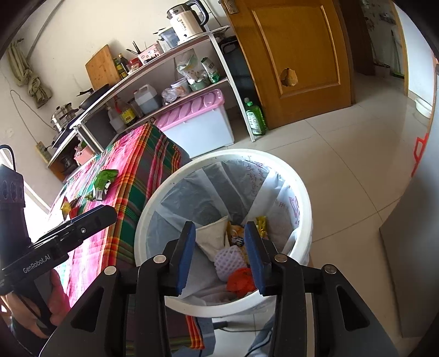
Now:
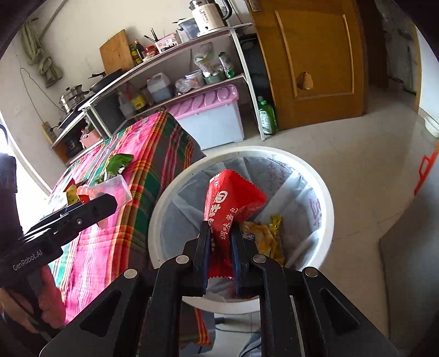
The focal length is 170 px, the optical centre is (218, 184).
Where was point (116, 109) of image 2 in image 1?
[107, 124]
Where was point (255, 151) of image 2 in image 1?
[230, 154]
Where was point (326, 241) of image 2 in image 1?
[304, 239]
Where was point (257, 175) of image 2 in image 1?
[238, 178]
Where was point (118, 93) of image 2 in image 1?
[107, 108]
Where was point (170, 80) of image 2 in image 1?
[156, 91]
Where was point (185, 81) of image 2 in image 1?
[171, 91]
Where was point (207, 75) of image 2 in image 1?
[192, 82]
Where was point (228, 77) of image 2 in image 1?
[213, 82]
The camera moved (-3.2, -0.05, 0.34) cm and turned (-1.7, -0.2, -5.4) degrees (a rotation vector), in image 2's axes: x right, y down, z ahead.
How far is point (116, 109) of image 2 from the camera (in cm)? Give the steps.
In image 1: (107, 124)
Lens distortion: too large to triangulate
Depth by eye ≈ 109.7 cm
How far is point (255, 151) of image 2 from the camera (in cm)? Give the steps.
In image 1: (230, 154)
Lens distortion: small
With the camera's turn undone = (230, 154) rotated by (1.7, 0.2, 5.4) degrees = (234, 150)
Disparity in x = 234 − 255 = -21 px
Pixels from centre = 234 − 218 = 16 px
Depth = (focal length × move right − pixels from centre × move ahead) ÷ disparity = (170 × (-3.2) − 16 × 0.34) ÷ (-21) = (-544 − 5.44) ÷ (-21) = -549.44 ÷ (-21) = 26.2 cm
